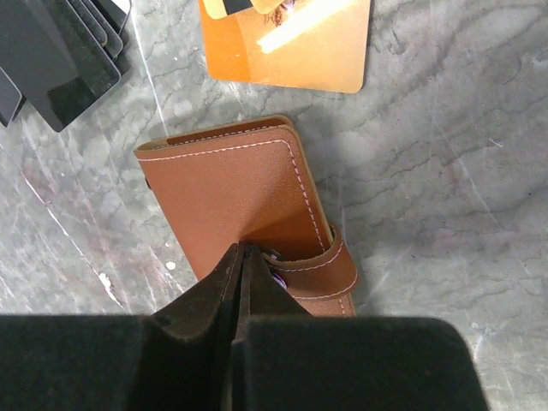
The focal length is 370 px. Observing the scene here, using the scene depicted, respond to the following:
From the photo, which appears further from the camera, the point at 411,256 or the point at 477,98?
the point at 411,256

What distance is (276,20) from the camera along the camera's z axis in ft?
0.357

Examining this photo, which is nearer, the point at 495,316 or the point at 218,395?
the point at 218,395

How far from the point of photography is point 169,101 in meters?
0.145

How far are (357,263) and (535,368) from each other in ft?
0.238

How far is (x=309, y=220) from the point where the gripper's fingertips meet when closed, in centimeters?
3.2

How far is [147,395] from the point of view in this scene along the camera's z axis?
34mm

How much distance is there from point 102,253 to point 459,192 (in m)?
0.211

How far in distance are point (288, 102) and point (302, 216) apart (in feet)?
0.128

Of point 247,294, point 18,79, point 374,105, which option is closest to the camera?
point 247,294

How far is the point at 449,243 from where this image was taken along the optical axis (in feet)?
0.411

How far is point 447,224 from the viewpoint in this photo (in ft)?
0.400

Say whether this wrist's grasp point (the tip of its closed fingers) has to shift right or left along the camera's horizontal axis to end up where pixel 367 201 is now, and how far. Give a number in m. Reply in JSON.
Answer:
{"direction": "right", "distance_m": 0.044}

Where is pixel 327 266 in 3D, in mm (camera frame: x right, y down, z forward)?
(19, 21, 131)

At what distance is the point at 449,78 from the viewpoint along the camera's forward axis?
0.099 m

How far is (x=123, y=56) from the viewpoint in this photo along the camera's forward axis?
0.470 ft

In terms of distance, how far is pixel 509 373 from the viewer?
0.470 ft

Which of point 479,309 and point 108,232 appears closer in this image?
point 479,309

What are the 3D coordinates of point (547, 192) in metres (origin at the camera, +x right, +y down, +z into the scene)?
(0.075, -0.004, 0.104)

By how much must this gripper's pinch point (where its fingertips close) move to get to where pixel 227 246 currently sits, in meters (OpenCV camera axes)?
(-0.008, -0.001, 0.006)

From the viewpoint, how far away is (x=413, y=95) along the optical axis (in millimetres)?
106

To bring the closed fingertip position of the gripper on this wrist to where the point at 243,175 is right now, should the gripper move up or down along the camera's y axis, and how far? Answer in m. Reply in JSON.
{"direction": "up", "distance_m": 0.028}

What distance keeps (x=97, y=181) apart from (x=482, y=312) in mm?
187

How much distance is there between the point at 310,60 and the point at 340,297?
0.281ft

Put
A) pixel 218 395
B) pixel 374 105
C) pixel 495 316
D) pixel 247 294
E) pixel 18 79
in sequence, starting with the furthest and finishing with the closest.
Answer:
pixel 18 79 → pixel 495 316 → pixel 374 105 → pixel 247 294 → pixel 218 395

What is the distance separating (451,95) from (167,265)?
0.167 metres

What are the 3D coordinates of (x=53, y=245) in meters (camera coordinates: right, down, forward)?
(-0.162, 0.029, 0.266)
